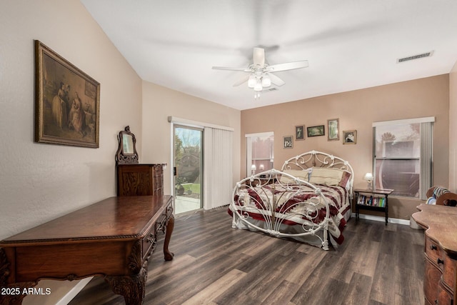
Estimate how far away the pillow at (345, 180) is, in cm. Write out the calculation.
Edges: (347, 171), (341, 187)
True size ≈ 34.7 cm
Apparent size = √((347 - 341)² + (187 - 171)²) = 17 px
Focal length ≈ 200 px
Distance from the camera = focal length · true size / apparent size = 200 · 34.7 / 17 = 408.2 cm
